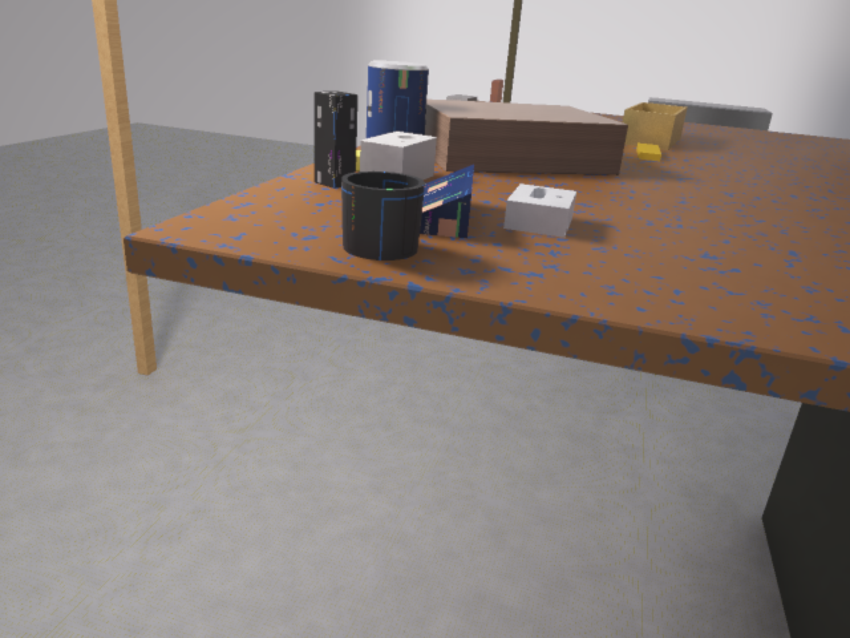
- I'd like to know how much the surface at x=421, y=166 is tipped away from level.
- 90 degrees
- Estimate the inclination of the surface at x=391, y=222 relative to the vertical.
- 2 degrees
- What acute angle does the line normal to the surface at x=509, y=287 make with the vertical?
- 0 degrees
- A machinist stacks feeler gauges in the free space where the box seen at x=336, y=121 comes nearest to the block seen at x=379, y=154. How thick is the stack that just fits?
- 0.6 inches
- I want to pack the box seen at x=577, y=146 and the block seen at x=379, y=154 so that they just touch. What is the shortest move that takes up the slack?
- 1.2 inches
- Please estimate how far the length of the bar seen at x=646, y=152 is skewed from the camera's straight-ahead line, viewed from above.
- 13 degrees
